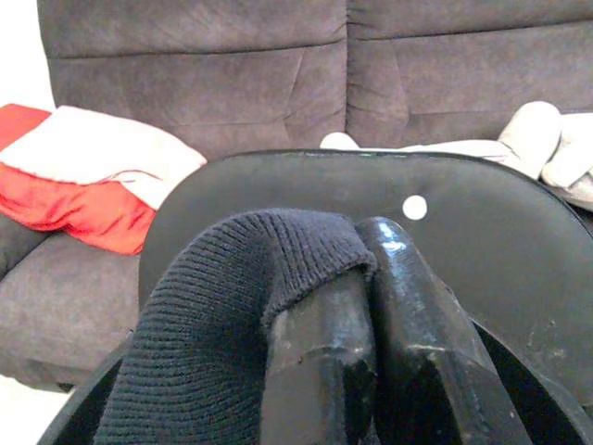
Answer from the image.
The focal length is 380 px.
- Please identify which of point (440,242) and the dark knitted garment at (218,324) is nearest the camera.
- the dark knitted garment at (218,324)
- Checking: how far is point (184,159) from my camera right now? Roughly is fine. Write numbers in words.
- ninety-five centimetres
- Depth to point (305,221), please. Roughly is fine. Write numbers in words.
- eight centimetres
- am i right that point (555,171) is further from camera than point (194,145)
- no
